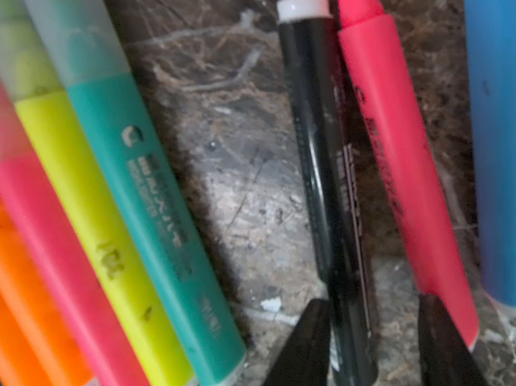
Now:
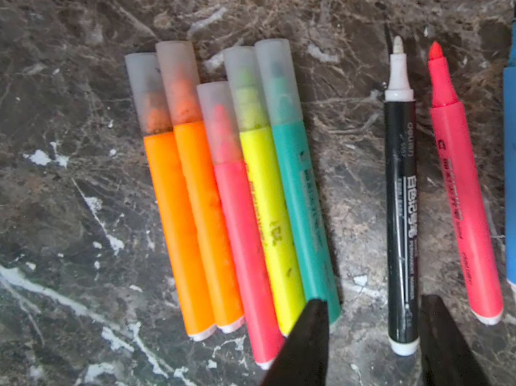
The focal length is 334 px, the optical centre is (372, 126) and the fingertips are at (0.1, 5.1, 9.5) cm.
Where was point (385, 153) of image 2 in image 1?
[291, 114]
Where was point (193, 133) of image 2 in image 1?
out of view
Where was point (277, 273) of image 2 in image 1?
[128, 317]
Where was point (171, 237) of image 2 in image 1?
out of view
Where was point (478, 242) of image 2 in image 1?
[433, 245]
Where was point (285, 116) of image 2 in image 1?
[85, 67]
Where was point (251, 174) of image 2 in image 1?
[50, 173]
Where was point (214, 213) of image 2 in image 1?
[9, 237]
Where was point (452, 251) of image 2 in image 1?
[400, 253]
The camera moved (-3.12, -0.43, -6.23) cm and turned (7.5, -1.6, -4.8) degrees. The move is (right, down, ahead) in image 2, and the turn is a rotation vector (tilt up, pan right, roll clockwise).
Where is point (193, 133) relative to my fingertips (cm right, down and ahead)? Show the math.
In image 1: out of view, so can't triangulate
Depth ≈ 15.5 cm
Right of the camera = (x - centre x) × depth / focal length = (193 - 372) × 15.5 / 334 = -8.3 cm
Down from the camera = (y - centre y) × depth / focal length = (133 - 126) × 15.5 / 334 = 0.3 cm
Offset = (right, down, depth) - fingertips = (-8.3, 0.3, 15.5) - (0.1, 5.1, 9.5) = (-8.4, -4.8, 6.0) cm
If I closed now, would that point be between the fingertips? no
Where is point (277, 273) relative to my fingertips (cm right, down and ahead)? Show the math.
In image 1: (128, 317)
Lens distortion: small
Corrected for the turn = (128, 317) rotated by (-7.5, 1.6, 4.8) degrees = (104, 352)
Shift in x = 104 - 277 = -173 px
Pixels from centre = 104 - 372 = -268 px
Depth = (focal length × move right - pixels from centre × move ahead) / shift = (334 × (-3.12) - (-268) × (-6.23)) / (-173) = (-1042.08 - 1669.64) / (-173) = -2711.72 / (-173) = 15.7 cm
Right of the camera ≈ -4.5 cm
Down from the camera ≈ 6.5 cm
Offset = (right, down, depth) - fingertips = (-4.5, 6.5, 15.7) - (0.1, 5.1, 9.5) = (-4.6, 1.4, 6.2) cm
If I closed now, would that point be between the fingertips? no
